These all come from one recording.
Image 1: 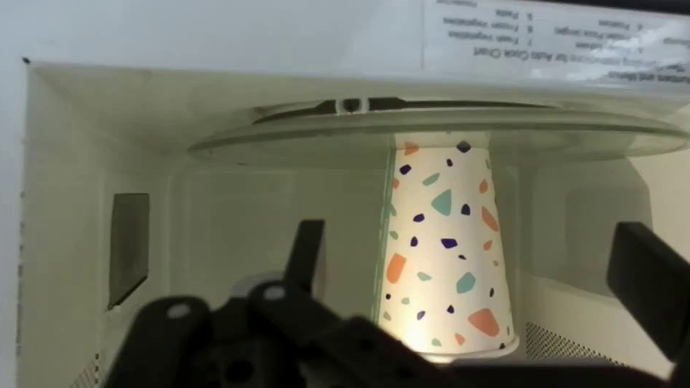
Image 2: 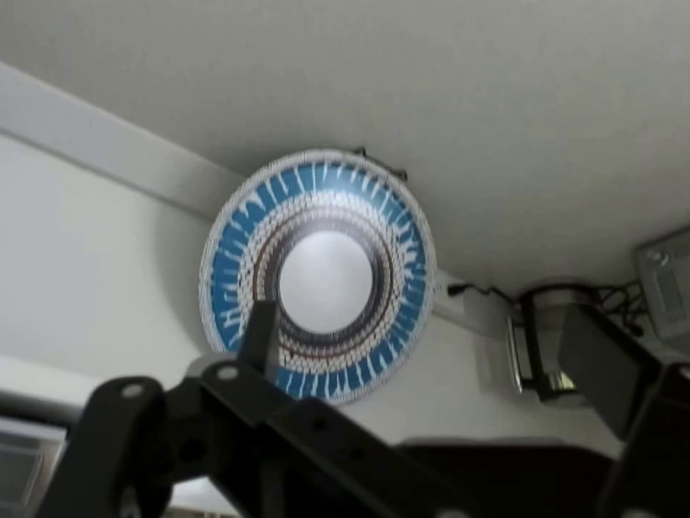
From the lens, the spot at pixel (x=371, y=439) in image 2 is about 89 mm away.
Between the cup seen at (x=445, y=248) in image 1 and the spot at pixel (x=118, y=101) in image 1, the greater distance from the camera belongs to the cup seen at (x=445, y=248) in image 1.
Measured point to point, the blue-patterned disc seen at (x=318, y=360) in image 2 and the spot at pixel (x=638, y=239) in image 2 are 645 mm apart.
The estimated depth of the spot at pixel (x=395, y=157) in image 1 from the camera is 298 mm.
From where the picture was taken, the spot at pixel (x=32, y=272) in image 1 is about 151 mm away.
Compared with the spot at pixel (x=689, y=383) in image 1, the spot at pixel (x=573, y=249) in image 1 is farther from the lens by 338 mm.
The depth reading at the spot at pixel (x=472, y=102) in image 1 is 195 mm.
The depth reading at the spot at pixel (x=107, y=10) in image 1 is 146 mm.
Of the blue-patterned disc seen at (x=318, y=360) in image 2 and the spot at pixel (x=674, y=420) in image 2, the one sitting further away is the blue-patterned disc seen at (x=318, y=360) in image 2.
